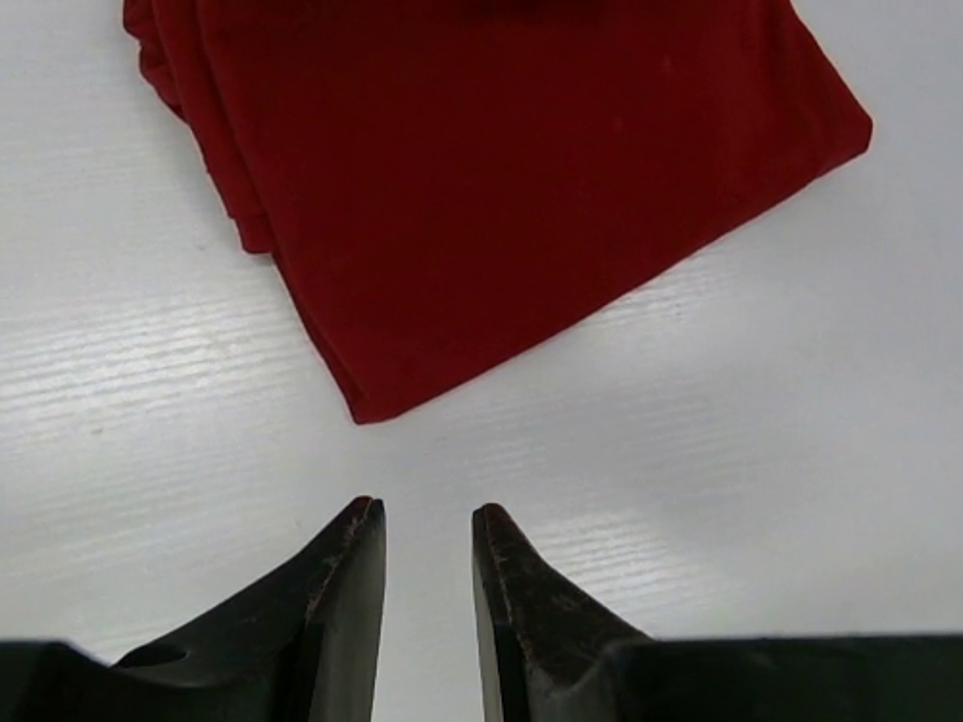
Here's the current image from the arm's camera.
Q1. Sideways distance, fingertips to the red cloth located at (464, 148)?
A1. right 0.8 centimetres

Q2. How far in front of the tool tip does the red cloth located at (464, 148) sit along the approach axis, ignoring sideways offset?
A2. about 17.5 centimetres

